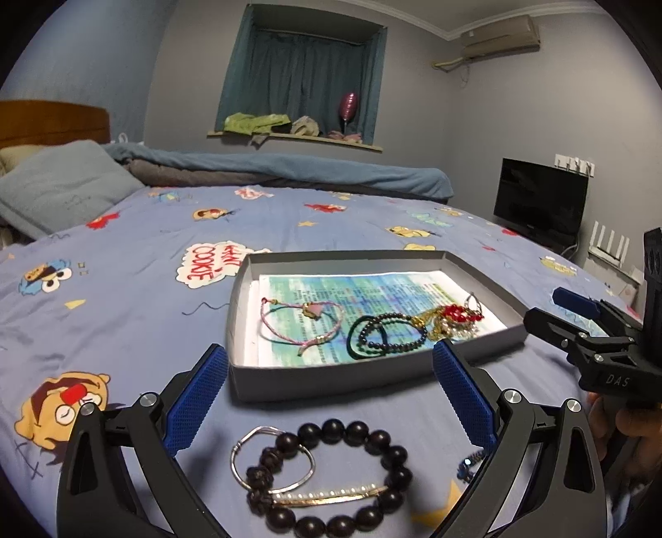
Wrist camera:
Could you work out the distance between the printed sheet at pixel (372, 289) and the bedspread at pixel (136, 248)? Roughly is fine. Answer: roughly 0.38 meters
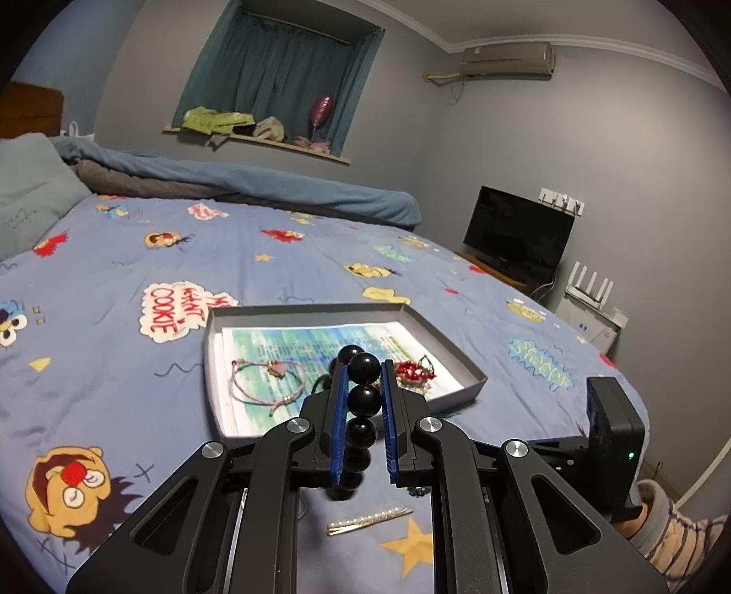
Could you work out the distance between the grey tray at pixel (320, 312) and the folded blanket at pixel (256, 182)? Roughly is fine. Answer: roughly 0.90 meters
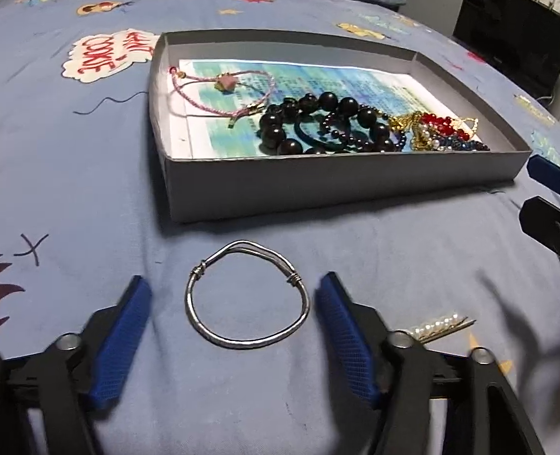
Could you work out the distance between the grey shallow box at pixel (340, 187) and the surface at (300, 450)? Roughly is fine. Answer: roughly 0.11 meters
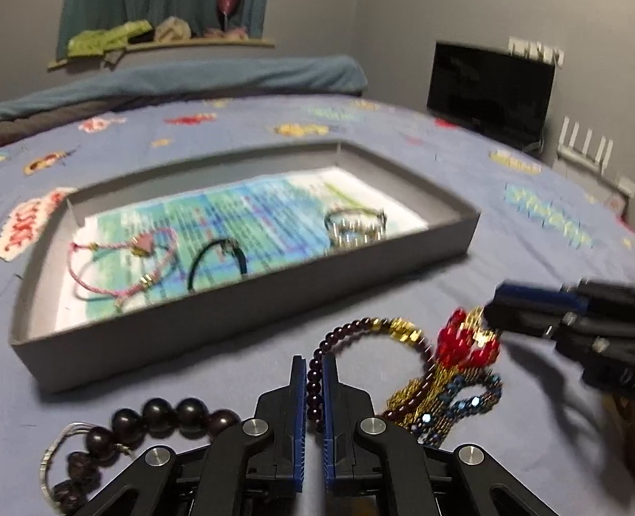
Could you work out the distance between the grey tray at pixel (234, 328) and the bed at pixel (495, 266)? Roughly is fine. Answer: roughly 0.19 meters
